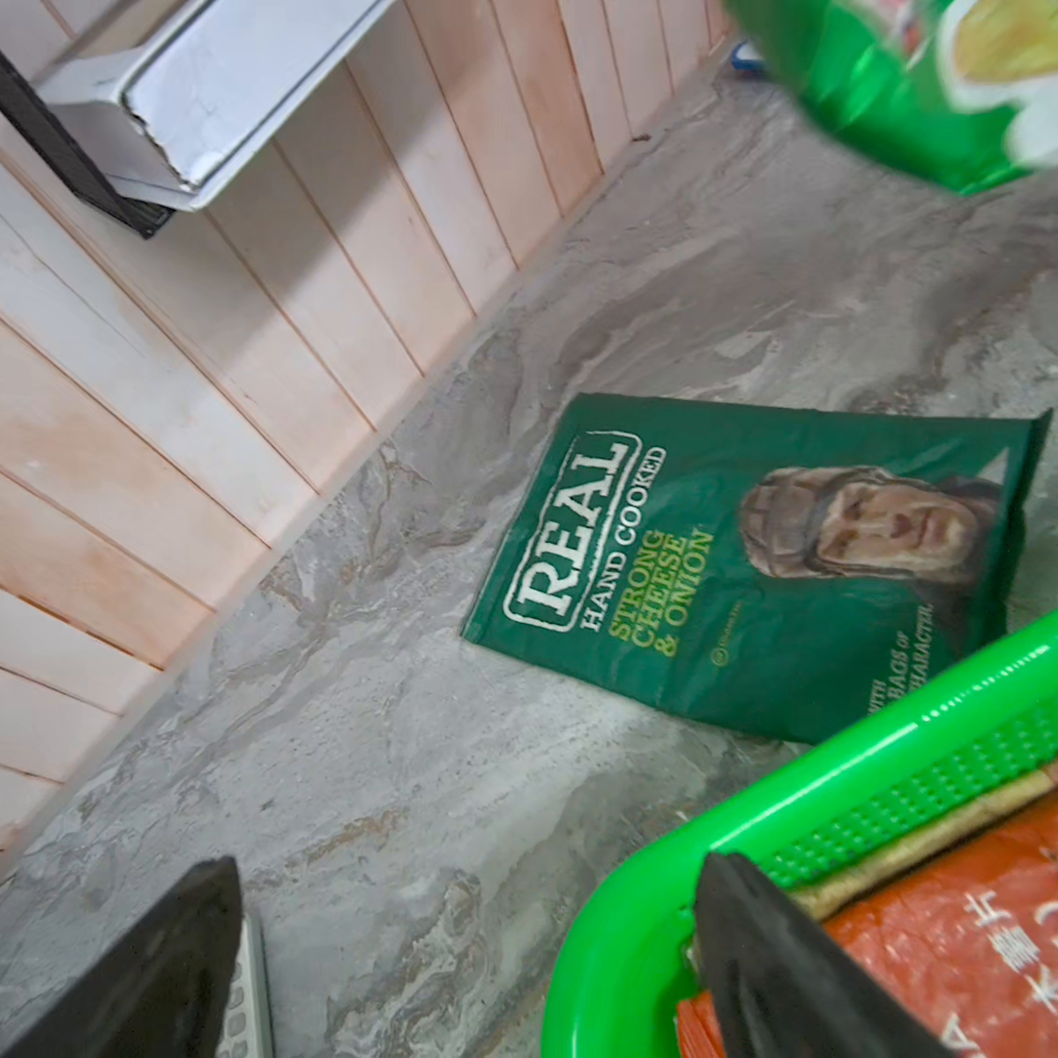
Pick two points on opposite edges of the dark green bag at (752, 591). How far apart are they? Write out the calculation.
Physical span ≈ 18.1 cm
Endpoints: (746, 731), (762, 408)
Span in the image = √((762 - 746)² + (731 - 408)²) = 323 px
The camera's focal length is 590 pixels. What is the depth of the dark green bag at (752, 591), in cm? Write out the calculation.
Depth = focal length × physical span / span in the image = 590 × 18.1 / 323 = 33.1 cm
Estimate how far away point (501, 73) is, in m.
0.485
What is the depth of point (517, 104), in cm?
50.5
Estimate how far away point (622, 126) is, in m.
0.583
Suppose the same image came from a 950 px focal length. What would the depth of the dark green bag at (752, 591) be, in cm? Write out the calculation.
Depth = focal length × physical span / span in the image = 950 × 18.1 / 323 = 53.2 cm
